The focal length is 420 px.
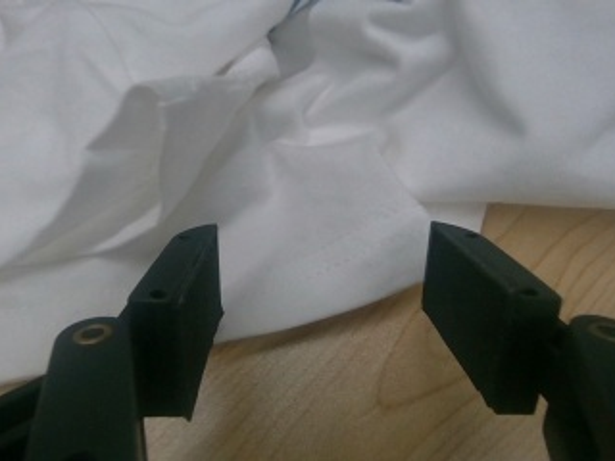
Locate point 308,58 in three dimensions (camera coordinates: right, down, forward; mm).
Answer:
(0, -64, 155)

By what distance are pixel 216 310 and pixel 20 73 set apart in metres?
0.127

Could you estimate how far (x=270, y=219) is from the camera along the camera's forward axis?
12.0 centimetres

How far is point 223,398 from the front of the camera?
108mm

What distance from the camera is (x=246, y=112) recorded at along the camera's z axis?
0.445 ft

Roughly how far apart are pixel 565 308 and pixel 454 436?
0.050 m

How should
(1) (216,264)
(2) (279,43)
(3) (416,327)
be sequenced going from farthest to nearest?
(2) (279,43), (3) (416,327), (1) (216,264)

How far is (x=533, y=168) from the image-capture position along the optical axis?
122 millimetres

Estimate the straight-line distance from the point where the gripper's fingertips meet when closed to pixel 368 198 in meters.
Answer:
0.022

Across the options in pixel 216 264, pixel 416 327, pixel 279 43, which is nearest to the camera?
pixel 216 264

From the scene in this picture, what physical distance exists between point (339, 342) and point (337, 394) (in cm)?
1.3

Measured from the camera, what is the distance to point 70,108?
0.132m

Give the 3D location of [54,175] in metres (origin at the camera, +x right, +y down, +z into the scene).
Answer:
(-0.075, -0.016, 0.118)

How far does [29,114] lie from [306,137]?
9.6cm

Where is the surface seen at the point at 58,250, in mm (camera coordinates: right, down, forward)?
(-67, 5, 107)

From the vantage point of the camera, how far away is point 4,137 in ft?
0.434

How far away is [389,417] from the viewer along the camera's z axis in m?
0.108

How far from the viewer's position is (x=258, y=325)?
0.341ft

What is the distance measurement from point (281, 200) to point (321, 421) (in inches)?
2.44

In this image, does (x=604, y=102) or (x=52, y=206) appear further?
(x=604, y=102)

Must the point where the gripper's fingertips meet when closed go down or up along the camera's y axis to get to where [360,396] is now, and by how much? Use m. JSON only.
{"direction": "down", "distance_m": 0.037}

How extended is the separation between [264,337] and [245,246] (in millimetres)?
25

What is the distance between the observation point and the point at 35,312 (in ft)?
0.324

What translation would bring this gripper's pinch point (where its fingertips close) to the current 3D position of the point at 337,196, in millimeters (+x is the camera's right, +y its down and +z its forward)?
(6, -16, 10)

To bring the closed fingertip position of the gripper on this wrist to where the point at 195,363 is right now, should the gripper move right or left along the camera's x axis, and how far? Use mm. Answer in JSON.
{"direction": "left", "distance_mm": 24}

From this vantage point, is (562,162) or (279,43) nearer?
(562,162)

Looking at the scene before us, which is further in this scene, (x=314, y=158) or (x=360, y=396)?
(x=314, y=158)
